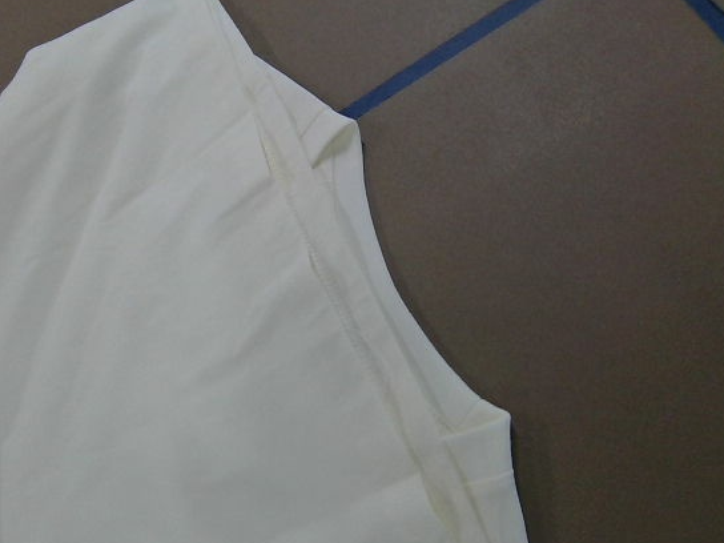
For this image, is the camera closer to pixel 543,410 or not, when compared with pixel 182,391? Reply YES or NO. YES
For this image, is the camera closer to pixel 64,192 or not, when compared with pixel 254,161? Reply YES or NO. NO
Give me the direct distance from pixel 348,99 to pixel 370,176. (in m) 0.049 meters
